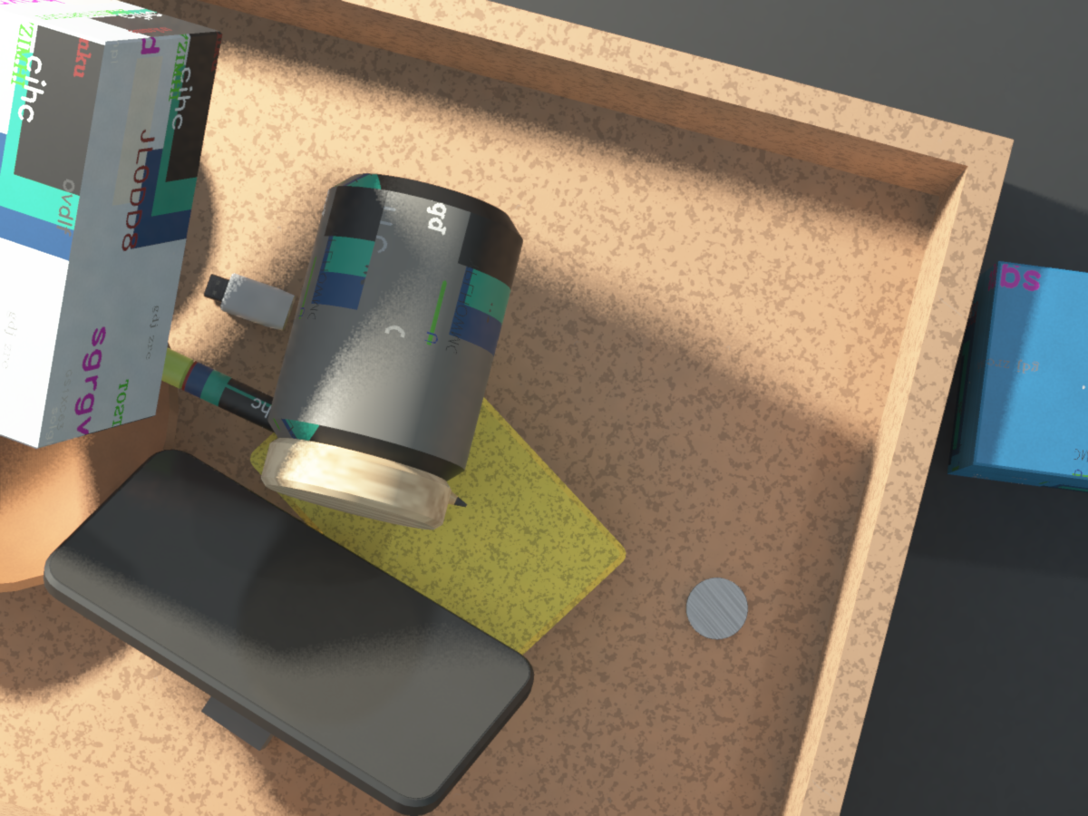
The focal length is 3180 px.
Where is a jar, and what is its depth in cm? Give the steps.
Pixel: (391, 349)
Edges: (348, 512), (434, 185)
Apparent size = √((434 - 348)² + (512 - 185)²) = 338 px
True size ≈ 10.4 cm
Depth = focal length · true size / apparent size = 3180 · 10.4 / 338 = 97.8 cm
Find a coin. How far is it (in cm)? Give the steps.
Pixel: (716, 608)
Edges: (685, 608), (747, 608)
Apparent size = 747 - 685 = 62 px
True size ≈ 2.1 cm
Depth = focal length · true size / apparent size = 3180 · 2.1 / 62 = 107.7 cm
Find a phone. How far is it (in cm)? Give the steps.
Pixel: (291, 630)
Edges: (98, 507), (484, 749)
Apparent size = √((484 - 98)² + (749 - 507)²) = 456 px
True size ≈ 14.9 cm
Depth = focal length · true size / apparent size = 3180 · 14.9 / 456 = 103.9 cm
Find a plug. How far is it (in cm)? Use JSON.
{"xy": [251, 300], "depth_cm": 106.3}
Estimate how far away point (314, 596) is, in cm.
100.9
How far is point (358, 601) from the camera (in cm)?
101.0
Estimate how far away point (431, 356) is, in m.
0.967
